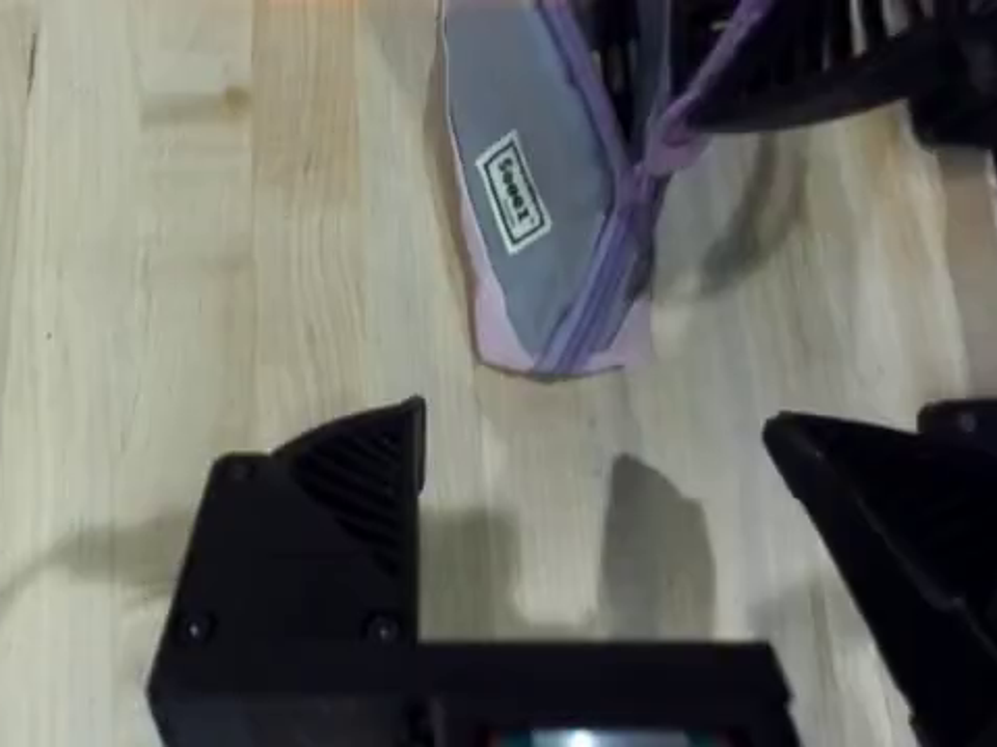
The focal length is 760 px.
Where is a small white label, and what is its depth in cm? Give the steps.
Location: (505, 173)
Edge pixels: (493, 145), (531, 242)
Span in the image = √((531 - 493)² + (242 - 145)²) = 104 px
True span ≈ 4.0 cm
Distance from the camera = focal length × true span / span in the image = 760 × 4.0 / 104 = 29.2 cm
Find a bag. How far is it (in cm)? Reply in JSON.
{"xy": [574, 144], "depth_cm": 25.1}
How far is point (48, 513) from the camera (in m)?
0.280
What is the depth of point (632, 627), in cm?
29.7
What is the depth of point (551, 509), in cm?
30.4
